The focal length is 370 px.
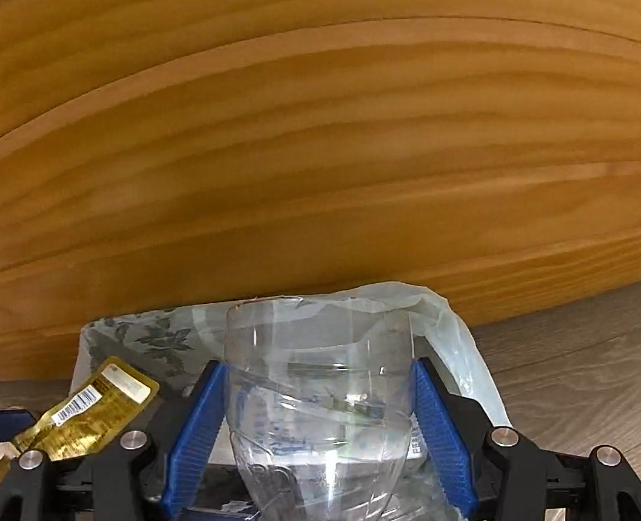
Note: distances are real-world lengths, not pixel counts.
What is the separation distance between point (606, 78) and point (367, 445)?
17.7 cm

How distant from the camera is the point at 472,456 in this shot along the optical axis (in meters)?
0.070

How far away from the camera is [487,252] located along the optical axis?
0.221 m

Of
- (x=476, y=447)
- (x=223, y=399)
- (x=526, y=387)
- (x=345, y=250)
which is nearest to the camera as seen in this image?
(x=476, y=447)

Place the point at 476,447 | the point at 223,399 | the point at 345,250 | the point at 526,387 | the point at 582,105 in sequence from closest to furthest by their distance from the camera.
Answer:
the point at 476,447 → the point at 223,399 → the point at 582,105 → the point at 345,250 → the point at 526,387

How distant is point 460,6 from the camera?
0.097m

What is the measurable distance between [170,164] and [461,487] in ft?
0.480

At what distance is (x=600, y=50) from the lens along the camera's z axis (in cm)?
10.4

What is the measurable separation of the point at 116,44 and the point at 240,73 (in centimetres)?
4.4

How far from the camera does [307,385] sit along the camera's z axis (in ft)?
0.348

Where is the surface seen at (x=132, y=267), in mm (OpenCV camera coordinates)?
(-105, 3, 190)

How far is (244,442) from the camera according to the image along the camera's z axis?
3.88 inches

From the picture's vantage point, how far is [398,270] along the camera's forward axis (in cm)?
22.4

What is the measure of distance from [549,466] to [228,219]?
0.517ft

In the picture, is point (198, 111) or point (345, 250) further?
point (345, 250)

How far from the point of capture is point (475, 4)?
9.6 cm

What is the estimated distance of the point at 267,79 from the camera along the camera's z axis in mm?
116

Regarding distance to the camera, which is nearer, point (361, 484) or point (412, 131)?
point (361, 484)

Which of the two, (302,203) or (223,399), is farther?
(302,203)

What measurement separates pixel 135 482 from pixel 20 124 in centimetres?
13.6

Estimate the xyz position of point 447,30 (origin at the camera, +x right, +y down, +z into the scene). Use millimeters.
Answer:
(43, -79, 105)

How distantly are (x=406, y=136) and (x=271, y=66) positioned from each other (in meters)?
0.061

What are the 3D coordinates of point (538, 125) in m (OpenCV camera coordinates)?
(0.098, -0.061, 0.140)
